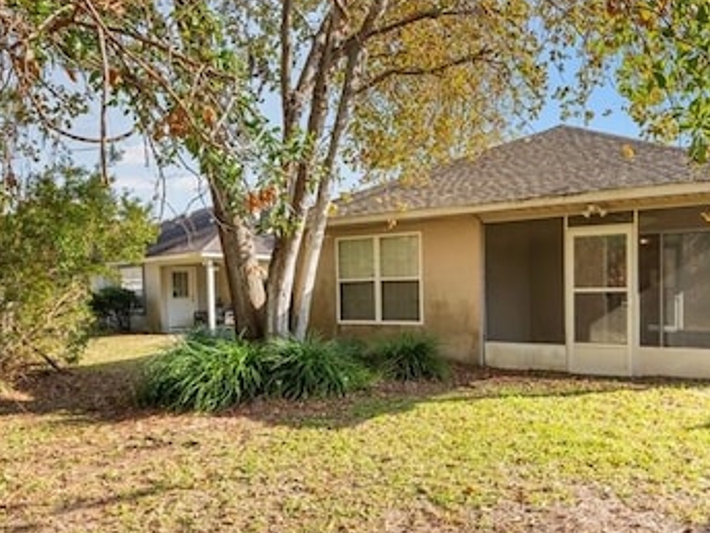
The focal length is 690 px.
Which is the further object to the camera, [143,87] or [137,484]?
[137,484]

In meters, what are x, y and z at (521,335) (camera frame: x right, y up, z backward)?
(2.77, -1.15, -11.12)

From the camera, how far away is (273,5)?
29.0ft

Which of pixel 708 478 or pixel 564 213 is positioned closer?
pixel 708 478

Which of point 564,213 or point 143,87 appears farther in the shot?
point 564,213

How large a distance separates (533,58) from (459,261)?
3942mm

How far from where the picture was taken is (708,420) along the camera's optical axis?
21.4 feet

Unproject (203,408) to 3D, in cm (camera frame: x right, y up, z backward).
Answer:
(-173, -168, -839)

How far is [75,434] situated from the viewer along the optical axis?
772 centimetres

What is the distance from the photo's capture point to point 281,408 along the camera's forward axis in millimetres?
8364

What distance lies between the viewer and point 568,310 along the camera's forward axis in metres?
10.3

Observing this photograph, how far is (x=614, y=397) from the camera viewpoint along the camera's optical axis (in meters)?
8.01

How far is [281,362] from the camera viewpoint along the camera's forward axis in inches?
359

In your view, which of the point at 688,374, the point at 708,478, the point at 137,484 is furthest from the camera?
the point at 688,374

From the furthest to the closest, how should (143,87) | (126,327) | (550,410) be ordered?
(126,327) > (550,410) > (143,87)

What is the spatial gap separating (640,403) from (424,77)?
18.6 feet

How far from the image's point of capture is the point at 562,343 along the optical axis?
34.4ft

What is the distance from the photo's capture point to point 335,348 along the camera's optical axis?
9.92 metres

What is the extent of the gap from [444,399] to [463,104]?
446 cm

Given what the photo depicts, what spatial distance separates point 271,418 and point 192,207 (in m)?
3.99

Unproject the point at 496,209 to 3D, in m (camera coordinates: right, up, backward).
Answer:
(2.23, 0.88, -10.60)

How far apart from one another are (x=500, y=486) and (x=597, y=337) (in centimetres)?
572

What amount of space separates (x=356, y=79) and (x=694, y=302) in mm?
5738
